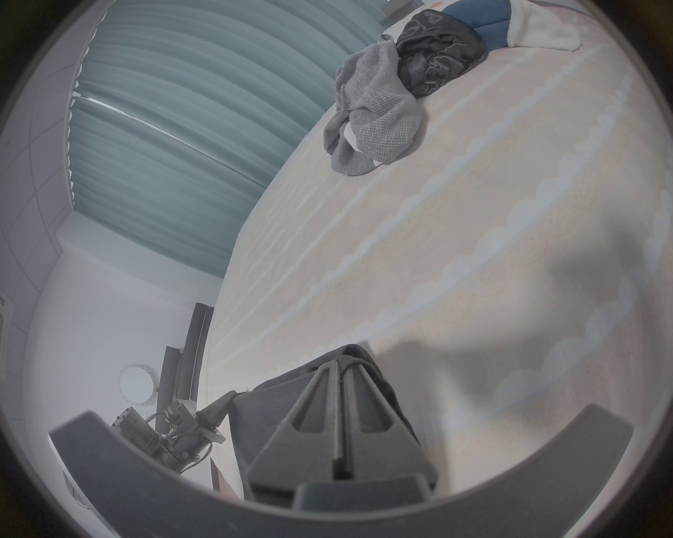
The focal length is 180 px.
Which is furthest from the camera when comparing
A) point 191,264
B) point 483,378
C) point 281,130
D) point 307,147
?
point 191,264

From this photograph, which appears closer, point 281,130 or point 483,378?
point 483,378

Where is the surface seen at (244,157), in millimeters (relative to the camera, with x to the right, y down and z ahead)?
(-727, -887, 1216)

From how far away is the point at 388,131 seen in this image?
0.166 meters

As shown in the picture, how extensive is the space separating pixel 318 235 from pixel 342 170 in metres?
0.105

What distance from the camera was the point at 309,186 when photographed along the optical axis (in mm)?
387

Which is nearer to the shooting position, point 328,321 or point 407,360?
point 407,360

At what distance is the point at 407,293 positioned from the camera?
12.6 centimetres

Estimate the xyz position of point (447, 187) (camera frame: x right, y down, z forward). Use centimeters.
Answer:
(9.1, -6.7, 12.8)

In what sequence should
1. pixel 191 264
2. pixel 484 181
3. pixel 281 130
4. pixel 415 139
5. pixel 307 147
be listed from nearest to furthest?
1. pixel 484 181
2. pixel 415 139
3. pixel 307 147
4. pixel 281 130
5. pixel 191 264

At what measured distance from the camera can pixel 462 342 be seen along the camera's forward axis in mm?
87

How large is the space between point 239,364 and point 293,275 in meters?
0.245

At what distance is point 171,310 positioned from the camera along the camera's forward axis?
1.869 m

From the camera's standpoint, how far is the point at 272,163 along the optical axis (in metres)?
1.293

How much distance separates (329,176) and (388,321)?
293mm

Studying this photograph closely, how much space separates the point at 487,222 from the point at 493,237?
0.012m

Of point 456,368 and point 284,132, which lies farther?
point 284,132

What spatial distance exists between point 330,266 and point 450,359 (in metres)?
0.154

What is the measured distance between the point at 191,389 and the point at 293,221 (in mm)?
2399

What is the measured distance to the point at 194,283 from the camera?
205.5cm

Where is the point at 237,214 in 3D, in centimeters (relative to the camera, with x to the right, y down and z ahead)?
(-98.4, -54.7, 163.0)

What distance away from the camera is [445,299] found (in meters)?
0.104

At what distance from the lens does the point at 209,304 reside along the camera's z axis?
6.913 ft
